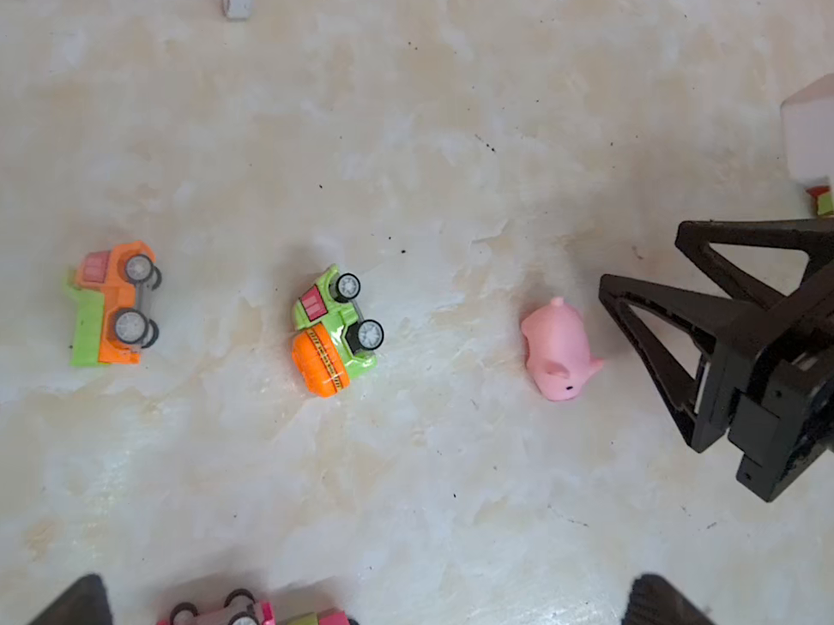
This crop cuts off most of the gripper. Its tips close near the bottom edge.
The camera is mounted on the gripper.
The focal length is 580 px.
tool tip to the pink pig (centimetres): 22
